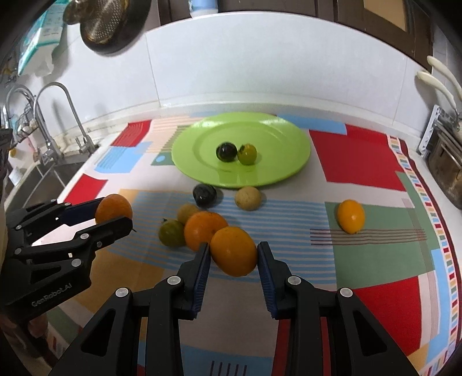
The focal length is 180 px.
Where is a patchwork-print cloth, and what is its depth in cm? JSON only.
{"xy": [355, 170], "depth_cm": 23.7}
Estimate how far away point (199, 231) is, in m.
0.148
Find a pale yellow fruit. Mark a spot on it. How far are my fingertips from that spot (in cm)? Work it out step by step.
Where the fingertips would meet: pixel (235, 248), depth ≈ 12.9 cm
Pale yellow fruit: pixel (247, 199), depth ≈ 18.6 cm
Ahead = object depth - fingertip depth = 18.6 - 12.9 = 5.7 cm
Right of the fingertips ≈ 1.4 cm
Down from the fingertips ≈ -3.6 cm
Distance = √(ahead² + right² + down²) = √(5.7² + 1.4² + (-3.6)²) = 6.9 cm
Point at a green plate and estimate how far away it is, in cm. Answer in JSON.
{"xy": [283, 146], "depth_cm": 26.7}
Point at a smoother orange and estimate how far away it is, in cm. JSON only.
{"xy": [233, 250], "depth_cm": 10.8}
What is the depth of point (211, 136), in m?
0.305
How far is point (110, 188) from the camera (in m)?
0.245
